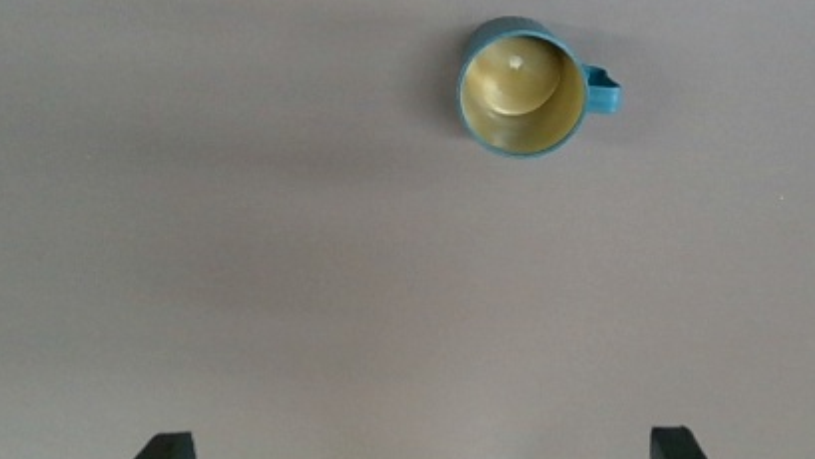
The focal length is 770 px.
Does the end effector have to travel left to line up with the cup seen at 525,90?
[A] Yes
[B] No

B

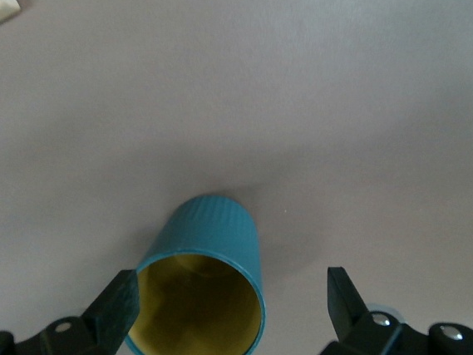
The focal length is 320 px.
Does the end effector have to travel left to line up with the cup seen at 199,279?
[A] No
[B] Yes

B

